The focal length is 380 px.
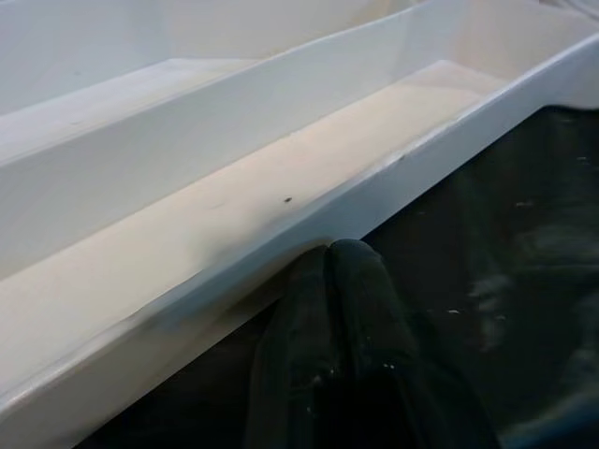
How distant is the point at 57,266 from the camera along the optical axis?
0.115 metres

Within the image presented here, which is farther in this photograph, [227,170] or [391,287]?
[227,170]

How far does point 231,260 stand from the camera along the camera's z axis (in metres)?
0.072

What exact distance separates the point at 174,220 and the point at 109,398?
67 millimetres

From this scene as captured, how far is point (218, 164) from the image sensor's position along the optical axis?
0.148 meters

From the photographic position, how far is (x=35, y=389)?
5.4cm

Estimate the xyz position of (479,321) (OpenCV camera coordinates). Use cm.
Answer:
(4.6, 2.6, 9.7)

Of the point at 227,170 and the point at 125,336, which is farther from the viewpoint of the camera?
the point at 227,170

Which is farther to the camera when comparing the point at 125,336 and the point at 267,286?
the point at 267,286

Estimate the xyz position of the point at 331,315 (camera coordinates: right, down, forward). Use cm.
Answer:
(0.6, 1.7, 6.6)

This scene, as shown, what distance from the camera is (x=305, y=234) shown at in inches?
3.28

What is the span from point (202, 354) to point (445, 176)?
9.8 centimetres

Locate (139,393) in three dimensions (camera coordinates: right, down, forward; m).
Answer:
(-0.034, 0.037, 0.081)

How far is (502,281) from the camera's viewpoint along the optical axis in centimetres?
10.6

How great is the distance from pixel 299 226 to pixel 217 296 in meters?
0.022

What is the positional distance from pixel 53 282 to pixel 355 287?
9.3cm

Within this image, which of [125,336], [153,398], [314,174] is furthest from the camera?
[314,174]

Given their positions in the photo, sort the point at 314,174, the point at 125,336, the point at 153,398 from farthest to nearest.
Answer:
the point at 314,174, the point at 153,398, the point at 125,336

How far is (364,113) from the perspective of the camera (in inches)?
7.20

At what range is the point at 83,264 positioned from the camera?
0.382 ft

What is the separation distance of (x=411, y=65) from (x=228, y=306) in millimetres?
174

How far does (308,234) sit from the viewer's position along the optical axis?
0.275ft
